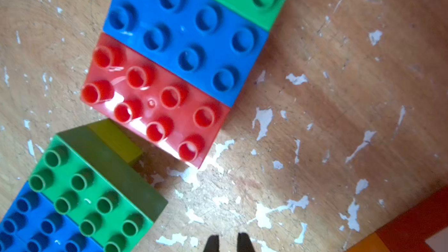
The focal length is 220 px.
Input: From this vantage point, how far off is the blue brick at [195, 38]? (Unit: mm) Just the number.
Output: 96
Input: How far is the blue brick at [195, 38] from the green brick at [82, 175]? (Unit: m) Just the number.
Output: 0.082
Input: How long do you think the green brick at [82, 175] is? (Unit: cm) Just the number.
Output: 6.1
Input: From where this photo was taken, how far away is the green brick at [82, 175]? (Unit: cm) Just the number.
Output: 10.5
